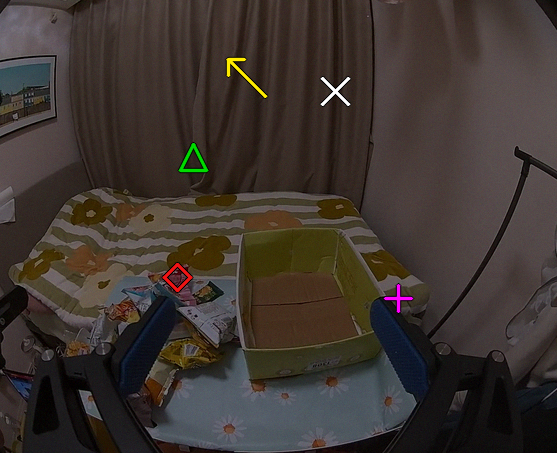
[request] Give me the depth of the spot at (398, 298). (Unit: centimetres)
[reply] 67.2 cm.
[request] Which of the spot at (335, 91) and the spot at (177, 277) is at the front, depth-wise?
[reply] The spot at (177, 277).
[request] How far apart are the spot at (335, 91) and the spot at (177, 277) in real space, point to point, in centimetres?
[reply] 143.2 cm.
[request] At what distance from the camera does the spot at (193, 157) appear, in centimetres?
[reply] 151.4 cm.
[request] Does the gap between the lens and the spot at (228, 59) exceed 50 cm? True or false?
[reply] True.
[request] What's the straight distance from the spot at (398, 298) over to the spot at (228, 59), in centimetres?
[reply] 149.1 cm.
